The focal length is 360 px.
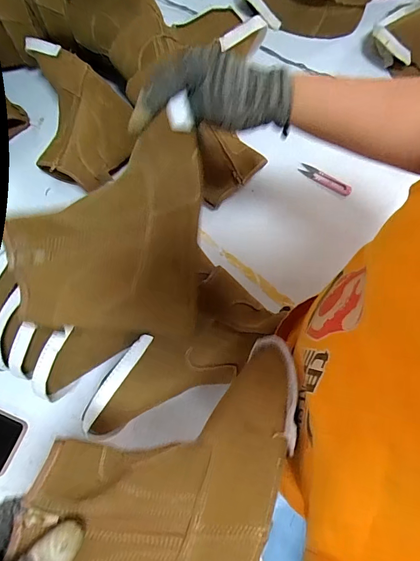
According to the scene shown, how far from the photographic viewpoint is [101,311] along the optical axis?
317 millimetres

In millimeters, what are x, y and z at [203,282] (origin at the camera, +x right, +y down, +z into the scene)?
(-8, 2, 498)

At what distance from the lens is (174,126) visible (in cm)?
34.7

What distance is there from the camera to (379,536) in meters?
0.179

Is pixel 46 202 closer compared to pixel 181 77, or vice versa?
pixel 181 77

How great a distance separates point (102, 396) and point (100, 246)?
210mm

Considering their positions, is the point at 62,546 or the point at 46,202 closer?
the point at 62,546

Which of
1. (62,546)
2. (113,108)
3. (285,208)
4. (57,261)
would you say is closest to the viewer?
(62,546)

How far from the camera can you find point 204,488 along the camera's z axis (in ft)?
0.865

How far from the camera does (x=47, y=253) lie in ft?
1.014

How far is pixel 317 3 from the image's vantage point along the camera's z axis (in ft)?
2.353

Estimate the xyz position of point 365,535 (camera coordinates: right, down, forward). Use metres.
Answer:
(0.080, 0.132, 0.187)

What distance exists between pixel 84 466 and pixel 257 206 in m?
0.502

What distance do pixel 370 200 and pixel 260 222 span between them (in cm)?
19.9

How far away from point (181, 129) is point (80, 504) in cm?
32.3

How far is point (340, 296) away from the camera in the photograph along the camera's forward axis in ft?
1.059

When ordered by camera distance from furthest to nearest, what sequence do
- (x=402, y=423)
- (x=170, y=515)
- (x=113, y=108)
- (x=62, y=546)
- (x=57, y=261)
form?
(x=113, y=108) → (x=57, y=261) → (x=170, y=515) → (x=62, y=546) → (x=402, y=423)

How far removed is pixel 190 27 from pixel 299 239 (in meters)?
0.432

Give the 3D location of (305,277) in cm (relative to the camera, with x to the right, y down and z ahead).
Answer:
(16.1, -0.5, 60.9)

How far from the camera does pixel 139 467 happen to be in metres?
0.287

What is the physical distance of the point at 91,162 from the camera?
1.967ft

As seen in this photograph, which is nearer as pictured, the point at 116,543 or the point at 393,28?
the point at 116,543
